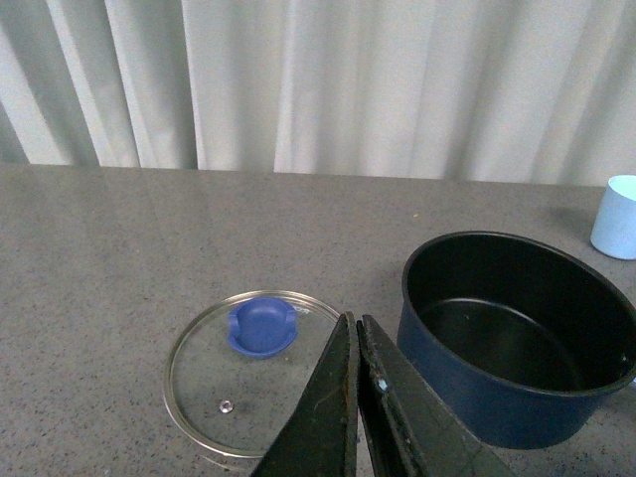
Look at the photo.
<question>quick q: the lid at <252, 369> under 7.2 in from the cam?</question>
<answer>nope</answer>
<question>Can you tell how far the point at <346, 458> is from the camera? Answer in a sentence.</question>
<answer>In this image, the depth of the point at <346, 458> is roughly 57 mm.</answer>
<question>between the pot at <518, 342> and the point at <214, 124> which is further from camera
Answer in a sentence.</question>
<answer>In this photo, of the pot at <518, 342> and the point at <214, 124>, the more distant one is the point at <214, 124>.</answer>
